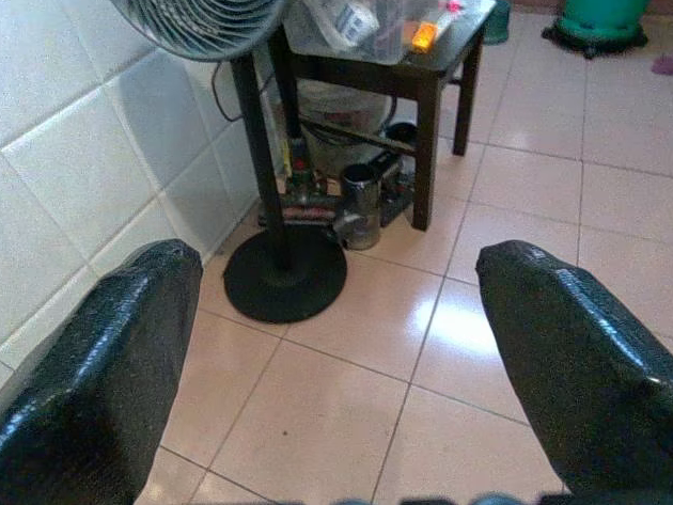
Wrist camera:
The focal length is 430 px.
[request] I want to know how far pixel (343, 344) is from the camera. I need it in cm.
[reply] 89.2 cm
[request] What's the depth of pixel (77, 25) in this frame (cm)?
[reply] 61.9 cm
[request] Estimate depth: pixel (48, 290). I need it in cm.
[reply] 68.3 cm
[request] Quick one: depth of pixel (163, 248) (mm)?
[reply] 88 mm
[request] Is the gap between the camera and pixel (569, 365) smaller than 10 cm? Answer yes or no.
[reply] yes
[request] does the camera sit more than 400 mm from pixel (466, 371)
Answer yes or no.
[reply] yes
